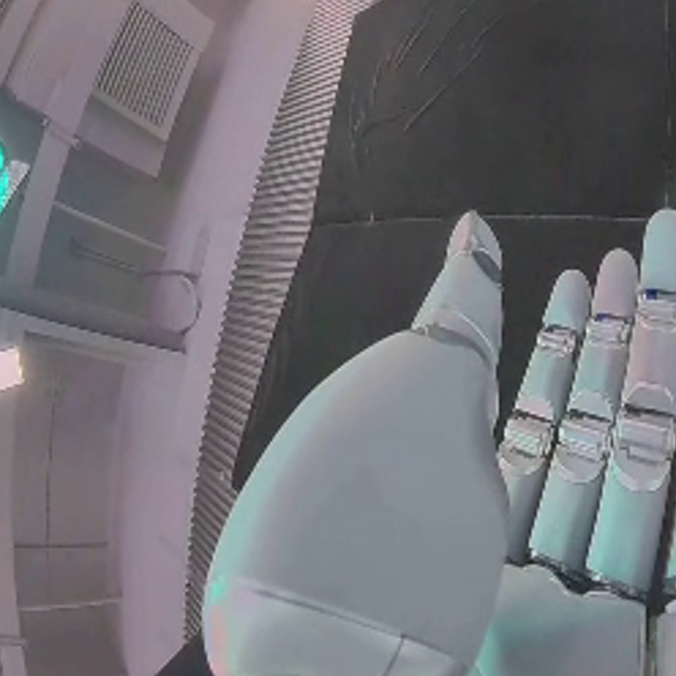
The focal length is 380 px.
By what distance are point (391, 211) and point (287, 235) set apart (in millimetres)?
494

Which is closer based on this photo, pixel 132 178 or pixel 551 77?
pixel 551 77

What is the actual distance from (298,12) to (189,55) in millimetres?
760

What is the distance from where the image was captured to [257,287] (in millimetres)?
1441

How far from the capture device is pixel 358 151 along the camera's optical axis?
1.108 metres

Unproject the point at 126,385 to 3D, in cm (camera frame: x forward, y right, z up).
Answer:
(210.7, -128.1, -21.5)

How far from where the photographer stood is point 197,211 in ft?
6.621

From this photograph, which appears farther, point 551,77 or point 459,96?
point 459,96

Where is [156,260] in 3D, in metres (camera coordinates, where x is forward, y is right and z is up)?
(2.164, -1.112, 0.366)

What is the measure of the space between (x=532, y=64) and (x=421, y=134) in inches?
13.05

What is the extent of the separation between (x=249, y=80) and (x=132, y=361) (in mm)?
1391

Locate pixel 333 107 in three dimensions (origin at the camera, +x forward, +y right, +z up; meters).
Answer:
(1.267, -0.043, 0.666)

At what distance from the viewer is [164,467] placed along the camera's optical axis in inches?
71.59

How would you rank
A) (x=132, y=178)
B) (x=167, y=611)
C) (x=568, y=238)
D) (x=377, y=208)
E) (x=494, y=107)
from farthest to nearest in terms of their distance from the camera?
(x=132, y=178) → (x=167, y=611) → (x=377, y=208) → (x=494, y=107) → (x=568, y=238)

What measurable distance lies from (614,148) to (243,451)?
1264 mm

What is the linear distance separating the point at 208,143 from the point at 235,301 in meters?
1.021

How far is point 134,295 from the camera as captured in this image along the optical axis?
2.079 m

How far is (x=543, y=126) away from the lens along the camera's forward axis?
0.673m

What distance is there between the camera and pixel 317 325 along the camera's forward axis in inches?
43.32

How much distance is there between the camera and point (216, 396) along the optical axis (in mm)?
1593

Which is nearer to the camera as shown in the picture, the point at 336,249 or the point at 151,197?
the point at 336,249

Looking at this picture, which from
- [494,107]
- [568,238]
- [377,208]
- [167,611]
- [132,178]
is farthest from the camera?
[132,178]

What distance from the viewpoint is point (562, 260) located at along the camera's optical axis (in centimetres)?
60.9
